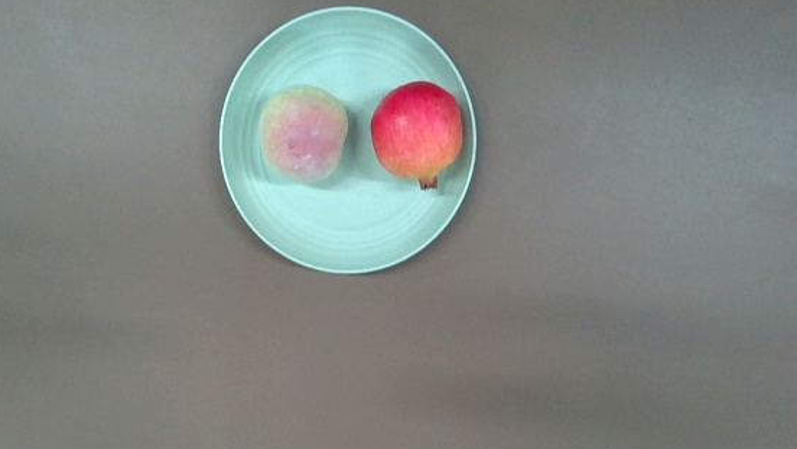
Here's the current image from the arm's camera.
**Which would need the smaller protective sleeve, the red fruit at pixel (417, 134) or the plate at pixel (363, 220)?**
The red fruit

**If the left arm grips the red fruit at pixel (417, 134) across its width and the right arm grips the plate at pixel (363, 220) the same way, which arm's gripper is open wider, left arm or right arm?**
Right arm

